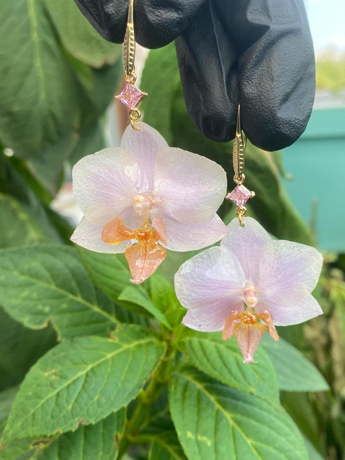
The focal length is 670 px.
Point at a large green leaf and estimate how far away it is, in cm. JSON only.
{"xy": [230, 364], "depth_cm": 24.6}
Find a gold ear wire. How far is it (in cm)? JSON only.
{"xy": [239, 174], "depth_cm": 18.8}
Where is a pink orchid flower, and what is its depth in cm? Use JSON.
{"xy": [147, 200], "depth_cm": 18.5}
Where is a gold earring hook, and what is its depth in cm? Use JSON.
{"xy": [239, 151], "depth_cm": 18.7}
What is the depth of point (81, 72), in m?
0.363
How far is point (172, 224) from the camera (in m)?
0.192
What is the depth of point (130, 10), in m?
0.171
